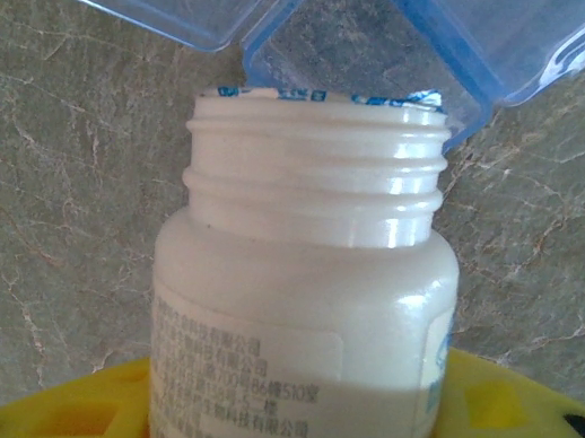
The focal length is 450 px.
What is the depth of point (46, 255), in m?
0.147
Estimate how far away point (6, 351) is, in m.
0.186
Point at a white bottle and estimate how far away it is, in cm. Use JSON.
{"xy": [305, 274], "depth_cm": 5.4}
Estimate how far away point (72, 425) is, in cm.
6.9
